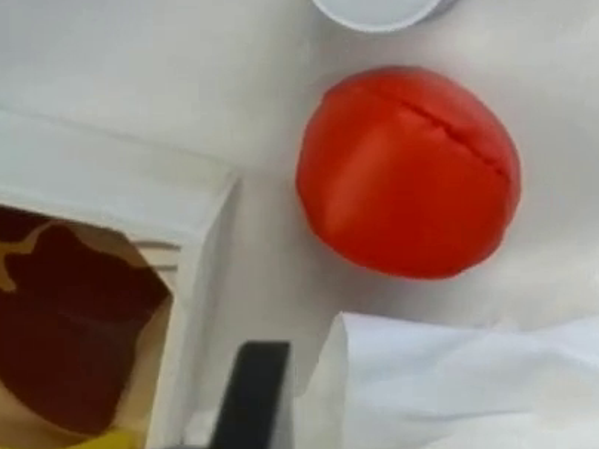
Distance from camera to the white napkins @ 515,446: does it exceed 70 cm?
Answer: no
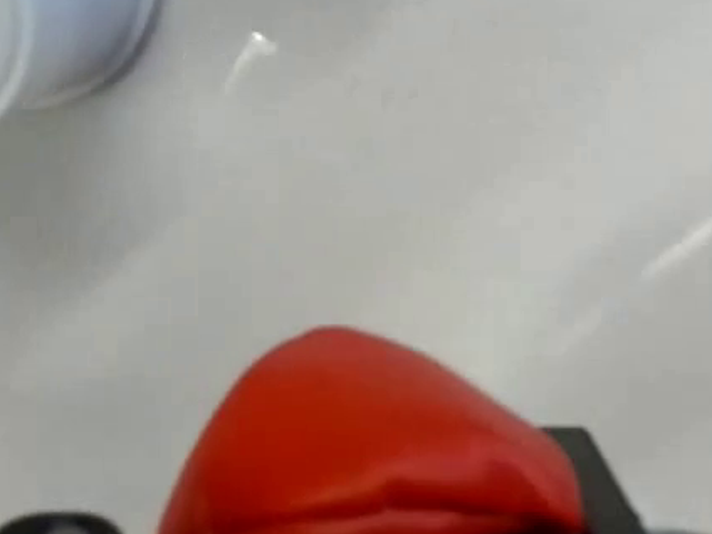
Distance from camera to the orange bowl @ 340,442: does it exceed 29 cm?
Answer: no
